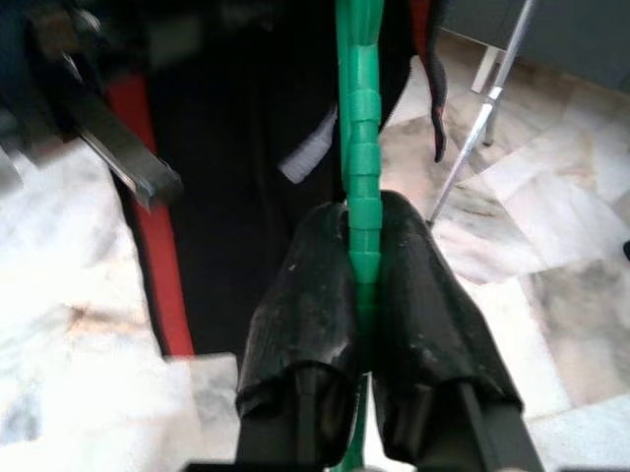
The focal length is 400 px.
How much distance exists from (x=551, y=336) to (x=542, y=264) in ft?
0.67

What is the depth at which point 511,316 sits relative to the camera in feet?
3.13

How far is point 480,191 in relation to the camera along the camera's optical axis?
1.20 meters

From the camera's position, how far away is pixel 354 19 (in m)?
0.07

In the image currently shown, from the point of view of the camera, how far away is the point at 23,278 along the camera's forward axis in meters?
0.98

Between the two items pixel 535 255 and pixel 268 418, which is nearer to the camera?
pixel 268 418

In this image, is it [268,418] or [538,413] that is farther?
[538,413]

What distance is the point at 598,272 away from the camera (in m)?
1.03

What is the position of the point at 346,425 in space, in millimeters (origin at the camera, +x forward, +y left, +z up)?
(67, -5, -33)

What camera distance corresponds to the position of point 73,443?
30.52 inches

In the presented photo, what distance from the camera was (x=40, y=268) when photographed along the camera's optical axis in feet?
3.28

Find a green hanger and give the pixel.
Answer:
(358, 119)

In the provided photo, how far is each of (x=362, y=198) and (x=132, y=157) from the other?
0.09m

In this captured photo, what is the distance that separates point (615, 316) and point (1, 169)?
1.20 metres

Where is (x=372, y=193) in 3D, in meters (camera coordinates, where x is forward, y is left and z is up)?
(0.073, -0.010, 0.007)

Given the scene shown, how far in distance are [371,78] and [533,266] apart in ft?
3.68

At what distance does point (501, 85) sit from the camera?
0.94 meters

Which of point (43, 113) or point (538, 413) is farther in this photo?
point (538, 413)
